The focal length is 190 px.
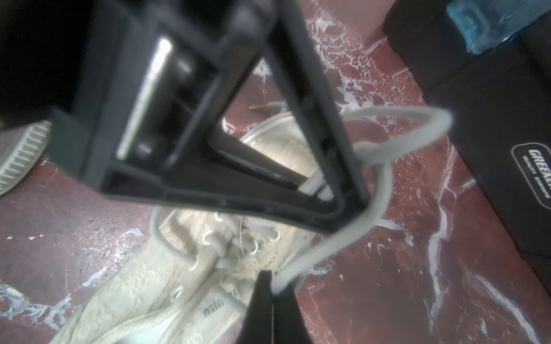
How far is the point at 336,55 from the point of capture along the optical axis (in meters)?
0.219

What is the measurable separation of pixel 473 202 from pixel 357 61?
0.194 metres

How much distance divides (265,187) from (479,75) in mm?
225

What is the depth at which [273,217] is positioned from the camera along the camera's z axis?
6.4cm

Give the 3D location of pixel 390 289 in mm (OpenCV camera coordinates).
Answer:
(116, 108, 186)

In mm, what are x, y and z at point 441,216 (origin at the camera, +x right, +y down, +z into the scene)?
(181, 47, 204)

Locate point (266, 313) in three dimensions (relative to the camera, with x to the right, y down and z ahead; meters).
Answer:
(-0.001, 0.047, 0.067)

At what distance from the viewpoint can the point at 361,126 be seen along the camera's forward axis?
8.22 inches

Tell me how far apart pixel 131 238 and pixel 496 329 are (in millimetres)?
358

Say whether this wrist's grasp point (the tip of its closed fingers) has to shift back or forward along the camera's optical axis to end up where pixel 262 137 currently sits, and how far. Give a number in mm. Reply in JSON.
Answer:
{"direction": "forward", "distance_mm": 47}

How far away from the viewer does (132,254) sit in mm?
163

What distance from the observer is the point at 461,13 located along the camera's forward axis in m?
0.151

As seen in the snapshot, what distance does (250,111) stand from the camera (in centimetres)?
19.6

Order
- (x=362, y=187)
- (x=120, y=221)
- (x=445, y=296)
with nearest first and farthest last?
(x=362, y=187)
(x=120, y=221)
(x=445, y=296)

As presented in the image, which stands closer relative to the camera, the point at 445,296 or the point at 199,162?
the point at 199,162

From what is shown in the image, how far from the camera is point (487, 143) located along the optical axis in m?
0.187

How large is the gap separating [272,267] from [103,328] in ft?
0.312

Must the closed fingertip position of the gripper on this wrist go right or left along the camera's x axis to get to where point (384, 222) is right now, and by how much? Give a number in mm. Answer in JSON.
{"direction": "right", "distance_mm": 115}

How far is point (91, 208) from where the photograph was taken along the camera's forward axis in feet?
0.540

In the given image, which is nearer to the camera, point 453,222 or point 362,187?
point 362,187

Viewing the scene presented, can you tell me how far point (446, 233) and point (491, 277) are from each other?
62mm

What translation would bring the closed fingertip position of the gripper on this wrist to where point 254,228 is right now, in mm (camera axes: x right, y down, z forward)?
(-11, -14, 35)

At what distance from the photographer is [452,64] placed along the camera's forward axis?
182 millimetres

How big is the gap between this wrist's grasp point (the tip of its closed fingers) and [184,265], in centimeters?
5.3

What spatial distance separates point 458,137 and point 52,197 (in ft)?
1.292

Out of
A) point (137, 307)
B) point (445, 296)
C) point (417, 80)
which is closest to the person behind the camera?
point (137, 307)

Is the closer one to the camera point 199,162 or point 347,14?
point 199,162
